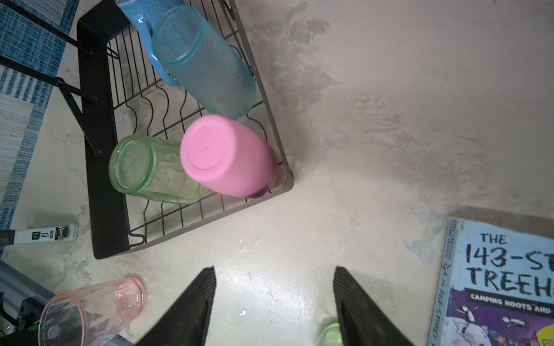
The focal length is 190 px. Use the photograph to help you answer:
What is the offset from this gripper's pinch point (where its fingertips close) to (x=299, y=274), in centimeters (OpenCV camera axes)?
(3.4, 7.8, 16.6)

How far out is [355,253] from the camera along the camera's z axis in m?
0.25

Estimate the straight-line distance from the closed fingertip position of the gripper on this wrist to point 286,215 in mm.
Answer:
182

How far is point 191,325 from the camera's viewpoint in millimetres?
72

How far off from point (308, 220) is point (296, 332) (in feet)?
0.44

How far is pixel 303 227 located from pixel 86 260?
0.42m

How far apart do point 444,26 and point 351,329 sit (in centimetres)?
35.0

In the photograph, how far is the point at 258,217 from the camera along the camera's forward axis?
28.7 cm

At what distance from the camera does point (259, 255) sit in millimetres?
279

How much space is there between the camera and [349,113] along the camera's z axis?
0.887ft

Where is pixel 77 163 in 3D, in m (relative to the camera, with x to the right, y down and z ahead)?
(-0.421, -0.016, 0.417)

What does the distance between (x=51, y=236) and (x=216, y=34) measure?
45.2 centimetres

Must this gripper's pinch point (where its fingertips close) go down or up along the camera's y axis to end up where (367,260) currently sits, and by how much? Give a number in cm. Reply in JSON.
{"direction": "down", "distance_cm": 5.3}

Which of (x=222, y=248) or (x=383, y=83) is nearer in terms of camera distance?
(x=383, y=83)

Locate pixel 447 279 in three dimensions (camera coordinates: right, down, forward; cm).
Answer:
(18.2, 10.6, 20.4)

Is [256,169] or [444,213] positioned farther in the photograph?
[444,213]

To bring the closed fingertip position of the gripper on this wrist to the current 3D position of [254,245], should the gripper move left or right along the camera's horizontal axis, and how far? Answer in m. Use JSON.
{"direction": "left", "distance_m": 0.029}

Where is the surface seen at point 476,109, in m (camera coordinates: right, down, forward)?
(0.241, -0.069, 0.231)

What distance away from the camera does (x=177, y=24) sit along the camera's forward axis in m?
0.19

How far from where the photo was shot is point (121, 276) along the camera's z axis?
1.127 ft

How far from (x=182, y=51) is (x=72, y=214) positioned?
1.407 feet

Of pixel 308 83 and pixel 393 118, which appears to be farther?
pixel 308 83

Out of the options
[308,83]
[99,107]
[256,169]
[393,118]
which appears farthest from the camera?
[99,107]

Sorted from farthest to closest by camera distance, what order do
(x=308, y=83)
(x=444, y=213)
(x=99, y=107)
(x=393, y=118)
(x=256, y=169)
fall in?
(x=99, y=107) → (x=308, y=83) → (x=393, y=118) → (x=444, y=213) → (x=256, y=169)

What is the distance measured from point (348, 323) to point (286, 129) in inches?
9.58

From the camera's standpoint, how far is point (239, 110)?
0.923 feet

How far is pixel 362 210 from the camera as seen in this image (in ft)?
0.82
